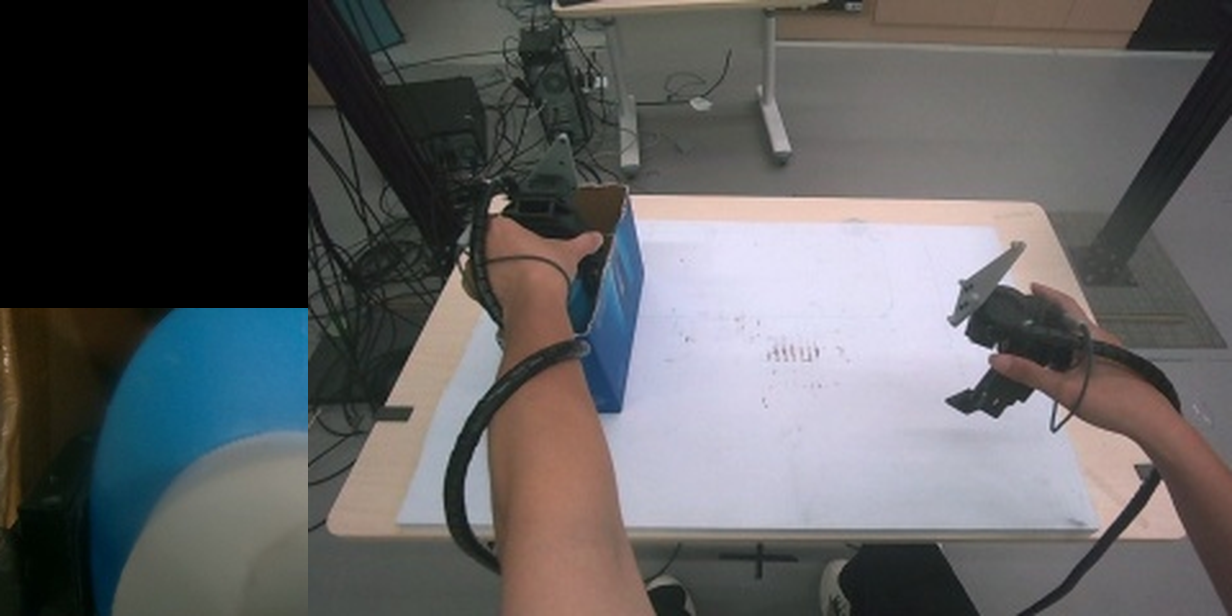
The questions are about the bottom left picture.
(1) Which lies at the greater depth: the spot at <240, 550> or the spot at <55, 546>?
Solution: The spot at <55, 546>.
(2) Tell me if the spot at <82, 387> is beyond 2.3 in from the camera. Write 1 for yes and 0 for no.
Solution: 1
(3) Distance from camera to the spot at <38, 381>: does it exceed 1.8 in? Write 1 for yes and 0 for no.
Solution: 1
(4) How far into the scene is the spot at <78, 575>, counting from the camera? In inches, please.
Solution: ~3.5 in.
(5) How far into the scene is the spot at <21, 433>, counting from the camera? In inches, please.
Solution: ~4.0 in.
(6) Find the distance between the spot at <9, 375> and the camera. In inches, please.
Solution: ~3.7 in.
